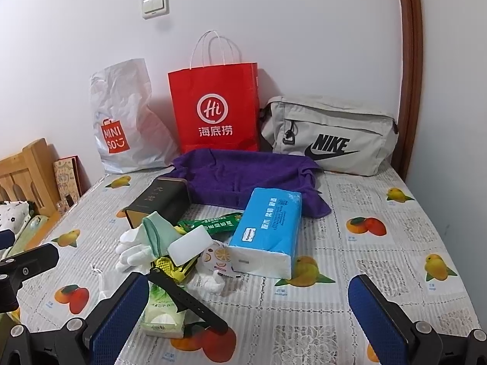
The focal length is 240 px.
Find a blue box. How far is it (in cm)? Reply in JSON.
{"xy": [263, 243], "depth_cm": 31.8}
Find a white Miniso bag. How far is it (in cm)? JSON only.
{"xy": [133, 140], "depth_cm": 56.7}
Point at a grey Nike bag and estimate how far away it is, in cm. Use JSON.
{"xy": [347, 139], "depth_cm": 54.1}
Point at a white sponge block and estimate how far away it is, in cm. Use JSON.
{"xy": [190, 244], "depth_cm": 29.0}
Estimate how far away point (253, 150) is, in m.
0.66
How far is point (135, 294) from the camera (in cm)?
9.2
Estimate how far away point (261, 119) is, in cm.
66.2
